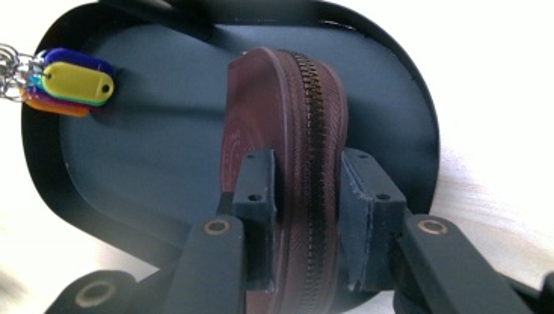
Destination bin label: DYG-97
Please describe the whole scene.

A dark gripper reaches over a dark blue tray with rounded corners and a black rim, with a brown zippered case between its jaws. A bunch of colorful key tags on metal rings lies at the left side of the tray. The tray sits on a pale surface.

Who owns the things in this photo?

The photo can't tell me who owns them.

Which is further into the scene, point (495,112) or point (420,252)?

Point (495,112).

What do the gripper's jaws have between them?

A dark reddish-brown zippered case is between the jaws.

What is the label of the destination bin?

DYG-97

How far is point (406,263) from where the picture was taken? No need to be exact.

Around 7 centimeters.

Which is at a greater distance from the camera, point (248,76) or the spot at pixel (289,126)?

Point (248,76).

